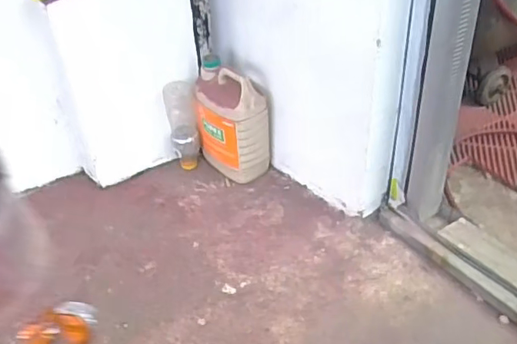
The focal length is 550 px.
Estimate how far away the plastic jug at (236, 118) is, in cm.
121.7
